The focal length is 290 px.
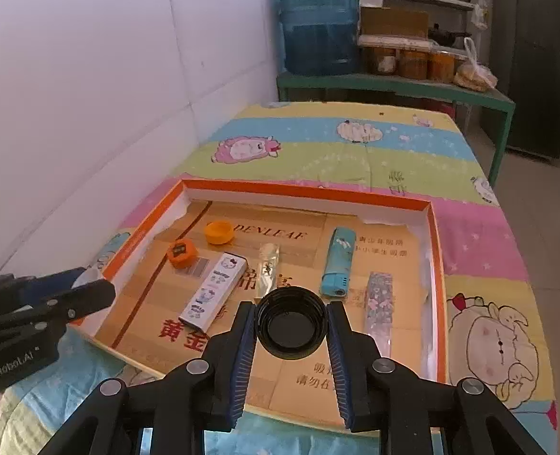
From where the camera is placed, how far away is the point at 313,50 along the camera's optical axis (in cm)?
84.4

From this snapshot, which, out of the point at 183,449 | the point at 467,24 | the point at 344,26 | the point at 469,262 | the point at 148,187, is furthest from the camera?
the point at 467,24

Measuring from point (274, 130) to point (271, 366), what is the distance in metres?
0.447

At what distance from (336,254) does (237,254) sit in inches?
3.76

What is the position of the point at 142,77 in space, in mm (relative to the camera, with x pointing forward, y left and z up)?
(366, 208, 226)

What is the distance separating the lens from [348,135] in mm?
494

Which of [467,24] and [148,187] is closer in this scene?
[148,187]

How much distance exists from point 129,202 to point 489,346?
463 mm

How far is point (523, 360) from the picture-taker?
0.162 metres

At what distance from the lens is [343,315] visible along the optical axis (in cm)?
10.7

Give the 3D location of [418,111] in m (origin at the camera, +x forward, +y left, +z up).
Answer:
(0.594, -0.318, 0.273)

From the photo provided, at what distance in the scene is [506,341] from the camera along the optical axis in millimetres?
181

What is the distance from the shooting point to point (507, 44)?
111.0cm

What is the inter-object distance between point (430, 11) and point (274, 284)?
2.226 meters

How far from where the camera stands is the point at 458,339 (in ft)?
0.638

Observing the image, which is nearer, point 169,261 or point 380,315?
point 380,315

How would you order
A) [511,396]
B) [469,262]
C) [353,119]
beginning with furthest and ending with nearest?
[353,119] → [469,262] → [511,396]

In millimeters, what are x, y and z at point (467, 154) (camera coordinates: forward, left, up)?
(424, -322, 128)

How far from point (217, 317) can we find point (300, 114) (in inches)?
19.59

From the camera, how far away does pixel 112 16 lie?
0.899 feet

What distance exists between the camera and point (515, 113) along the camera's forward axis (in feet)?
4.293

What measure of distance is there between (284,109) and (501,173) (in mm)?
1409

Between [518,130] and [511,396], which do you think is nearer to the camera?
[511,396]
